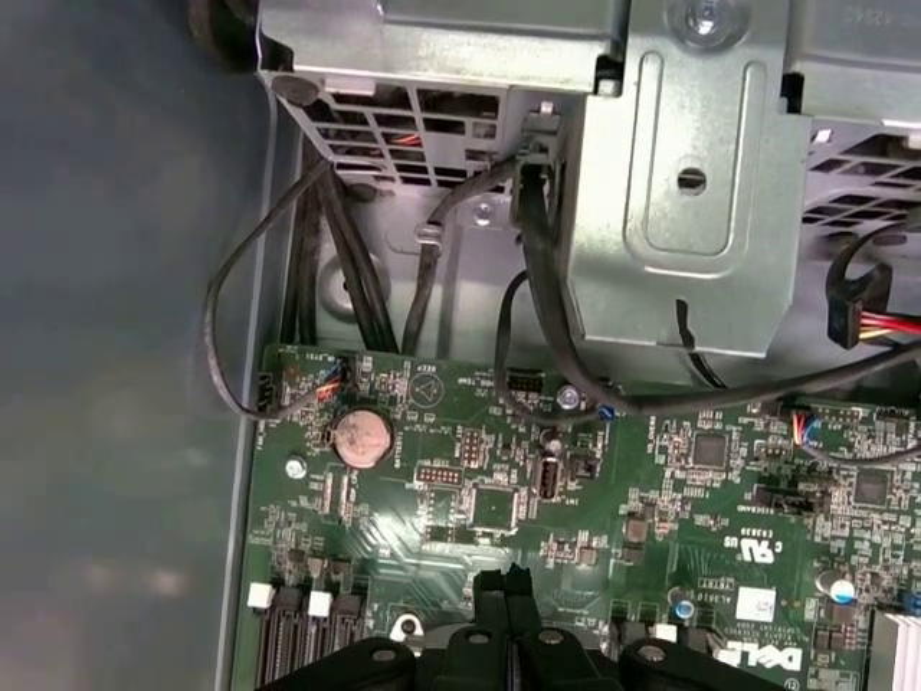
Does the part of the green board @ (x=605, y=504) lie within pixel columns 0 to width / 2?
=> No.
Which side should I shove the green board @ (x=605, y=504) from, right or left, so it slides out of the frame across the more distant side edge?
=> Right.
